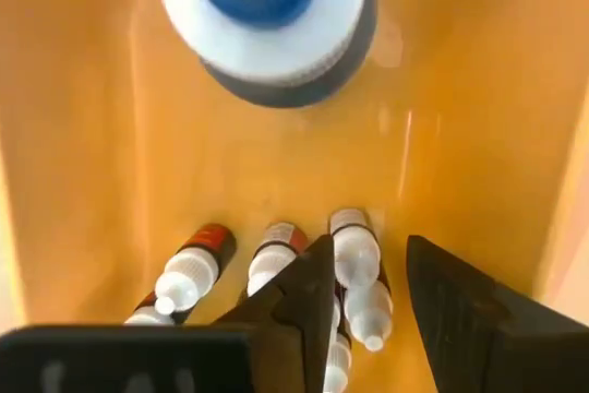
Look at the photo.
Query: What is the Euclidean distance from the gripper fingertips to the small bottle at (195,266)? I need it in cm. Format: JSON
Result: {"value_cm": 5.9}
